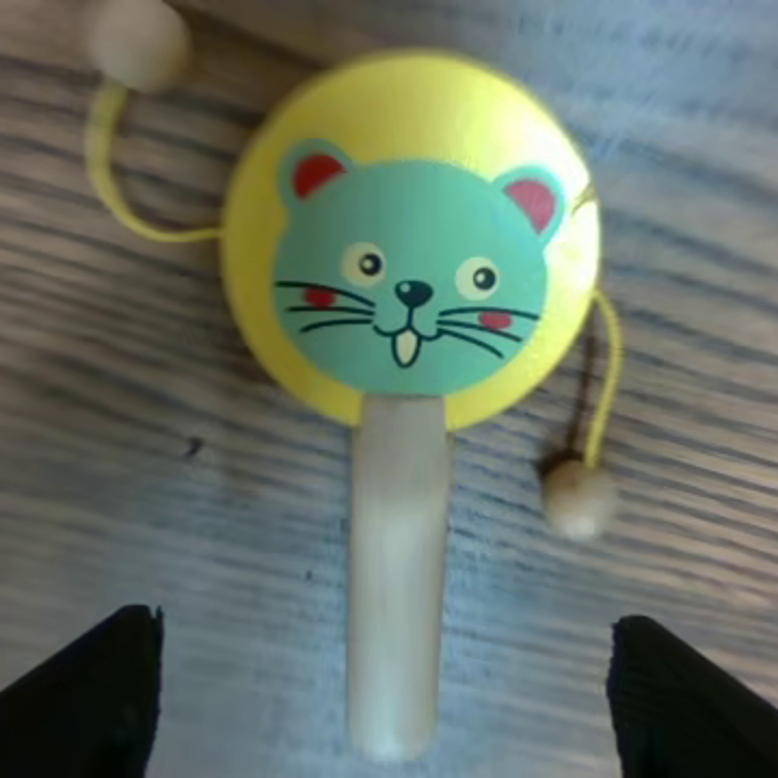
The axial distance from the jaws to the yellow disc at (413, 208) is 2.2 centimeters.
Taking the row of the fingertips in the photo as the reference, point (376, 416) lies above it.
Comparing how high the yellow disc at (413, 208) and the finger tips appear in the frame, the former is higher.
